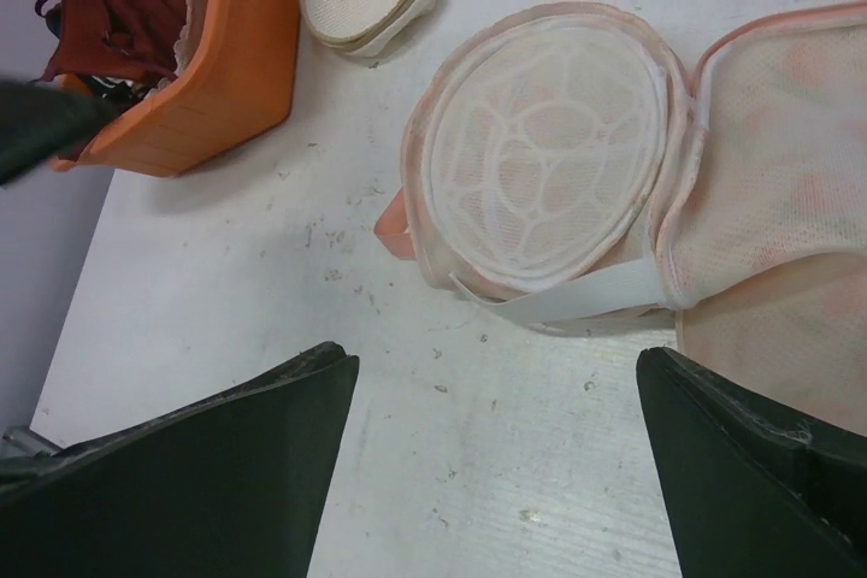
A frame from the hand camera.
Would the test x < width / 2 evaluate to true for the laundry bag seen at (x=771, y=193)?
No.
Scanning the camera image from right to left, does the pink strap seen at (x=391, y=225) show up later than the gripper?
Yes.
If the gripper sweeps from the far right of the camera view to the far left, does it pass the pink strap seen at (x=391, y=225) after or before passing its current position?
After.
